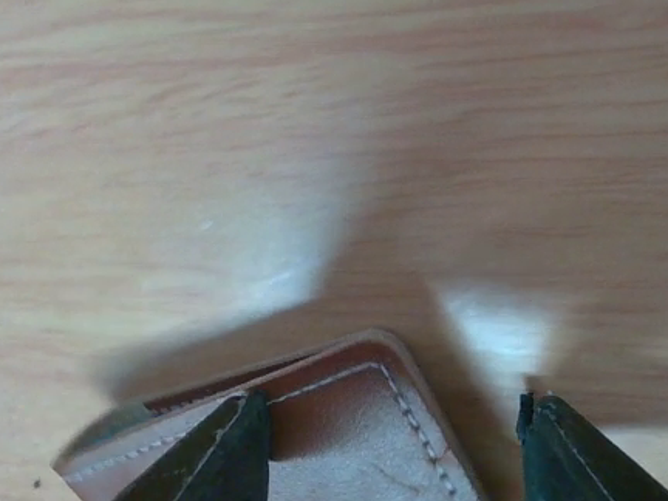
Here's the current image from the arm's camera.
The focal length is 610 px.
The card holder near (365, 464) lies roughly 1 cm from the fingertips.
